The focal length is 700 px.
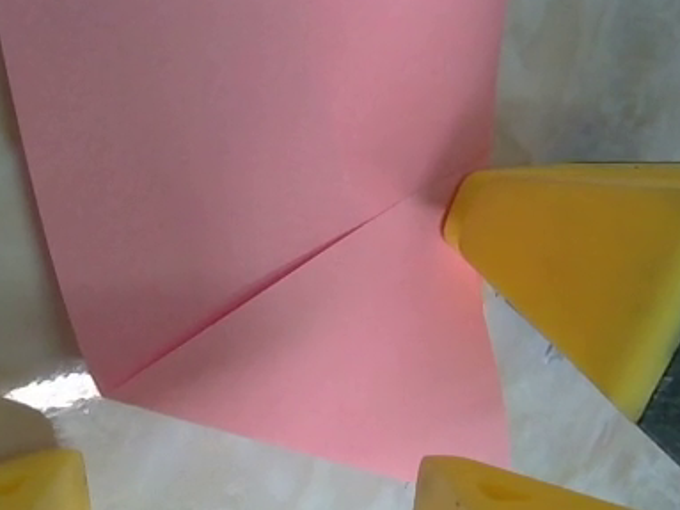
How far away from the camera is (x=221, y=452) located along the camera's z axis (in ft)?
0.38

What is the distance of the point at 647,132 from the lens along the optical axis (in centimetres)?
20.9

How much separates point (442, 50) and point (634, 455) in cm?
23.6

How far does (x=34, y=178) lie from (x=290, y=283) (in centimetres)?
4.8

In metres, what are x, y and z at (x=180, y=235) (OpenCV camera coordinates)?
(-0.022, -0.003, 0.095)

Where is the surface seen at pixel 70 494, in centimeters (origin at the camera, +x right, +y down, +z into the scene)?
(-3.3, 2.9, 8.2)

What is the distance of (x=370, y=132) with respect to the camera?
0.12 meters

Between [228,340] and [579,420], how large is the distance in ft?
0.55

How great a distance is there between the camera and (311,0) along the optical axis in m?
0.10

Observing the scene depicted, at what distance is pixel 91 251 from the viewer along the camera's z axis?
0.09 meters

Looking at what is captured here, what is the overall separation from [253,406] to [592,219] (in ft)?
0.20

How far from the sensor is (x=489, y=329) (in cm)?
17.4

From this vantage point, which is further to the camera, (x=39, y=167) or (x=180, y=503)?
(x=180, y=503)

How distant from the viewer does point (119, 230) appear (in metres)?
0.09

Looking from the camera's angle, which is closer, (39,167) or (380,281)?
(39,167)

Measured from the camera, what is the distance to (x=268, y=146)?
0.335ft

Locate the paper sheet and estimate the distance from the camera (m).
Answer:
(260, 66), 0.096 m

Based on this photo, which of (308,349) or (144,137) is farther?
(308,349)
